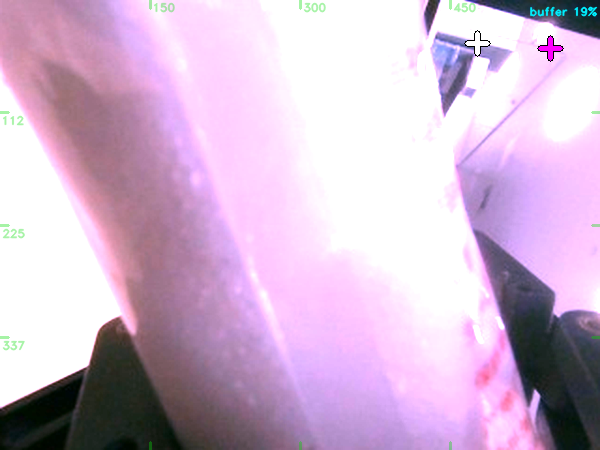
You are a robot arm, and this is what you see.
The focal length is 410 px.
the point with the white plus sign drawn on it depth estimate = 3.26 meters
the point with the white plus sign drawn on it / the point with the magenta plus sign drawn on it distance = 0.55 meters
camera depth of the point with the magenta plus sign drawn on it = 3.18 meters
